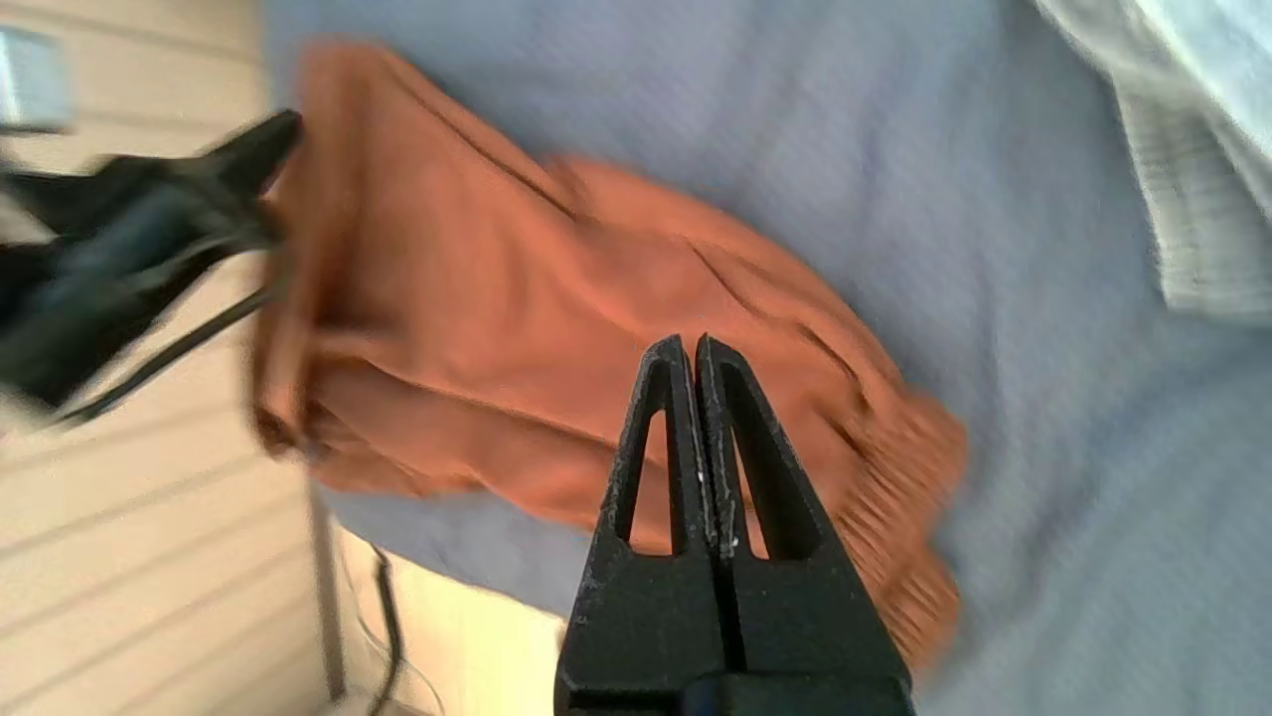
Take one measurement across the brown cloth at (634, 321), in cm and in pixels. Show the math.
True size ≈ 19.2 cm
Edges: (573, 524), (674, 192)
Size in pixels = √((674 − 573)² + (524 − 192)²) = 347 px
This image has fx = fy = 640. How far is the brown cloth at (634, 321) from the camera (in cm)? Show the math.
Distance from the camera = focal length × true size / size in pixels = 640 × 19.2 / 347 = 35.4 cm
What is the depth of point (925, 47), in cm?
28.2
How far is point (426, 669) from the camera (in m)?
1.503
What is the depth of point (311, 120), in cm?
36.4
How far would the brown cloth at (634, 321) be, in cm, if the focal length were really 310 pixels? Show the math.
Distance from the camera = focal length × true size / size in pixels = 310 × 19.2 / 347 = 17.2 cm
